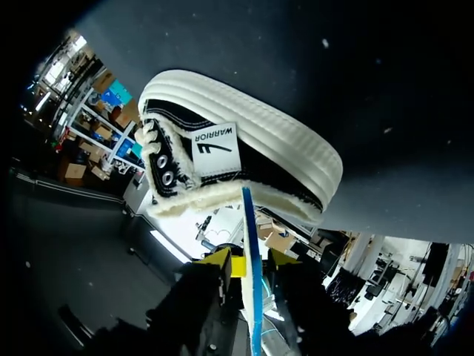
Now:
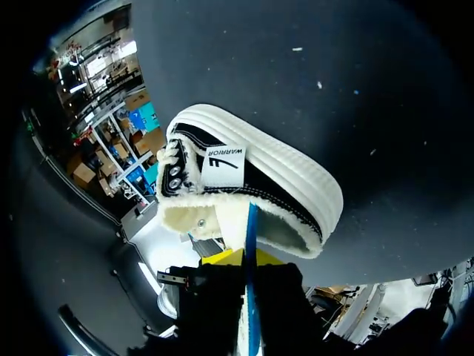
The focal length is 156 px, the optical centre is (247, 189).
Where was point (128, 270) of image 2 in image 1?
[143, 242]
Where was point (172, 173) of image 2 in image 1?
[160, 164]
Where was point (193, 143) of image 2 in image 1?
[172, 123]
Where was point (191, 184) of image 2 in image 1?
[186, 178]
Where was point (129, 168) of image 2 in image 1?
[116, 145]
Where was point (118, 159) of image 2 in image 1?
[103, 142]
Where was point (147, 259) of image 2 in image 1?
[158, 226]
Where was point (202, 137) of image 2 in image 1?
[181, 114]
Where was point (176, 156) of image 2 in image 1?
[158, 142]
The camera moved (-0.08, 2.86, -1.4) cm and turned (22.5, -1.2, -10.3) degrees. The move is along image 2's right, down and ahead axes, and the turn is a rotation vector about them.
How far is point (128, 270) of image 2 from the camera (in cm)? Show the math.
In image 1: (143, 242)
Lens distortion: too large to triangulate
Depth ≈ 262.6 cm
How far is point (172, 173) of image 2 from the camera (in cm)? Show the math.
In image 1: (160, 164)
Lens distortion: too large to triangulate
Depth ≈ 13.0 cm
